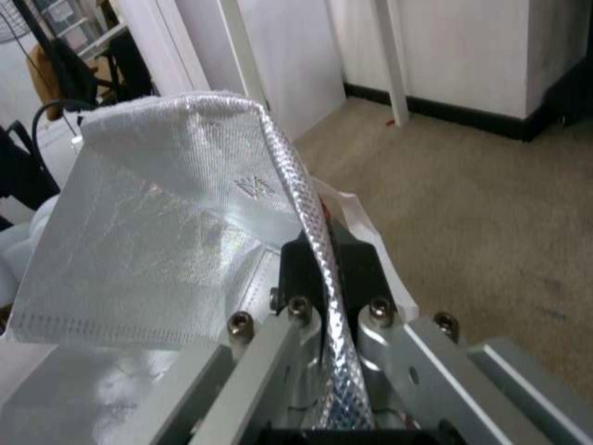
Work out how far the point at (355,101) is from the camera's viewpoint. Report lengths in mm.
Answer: About 1491 mm.
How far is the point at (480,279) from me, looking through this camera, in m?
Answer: About 0.633 m.
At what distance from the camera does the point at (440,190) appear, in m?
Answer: About 0.853 m.
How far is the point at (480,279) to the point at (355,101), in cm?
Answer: About 102.1 cm.
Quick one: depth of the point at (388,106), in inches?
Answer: About 51.7 in.
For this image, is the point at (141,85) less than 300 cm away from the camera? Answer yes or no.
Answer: Yes.
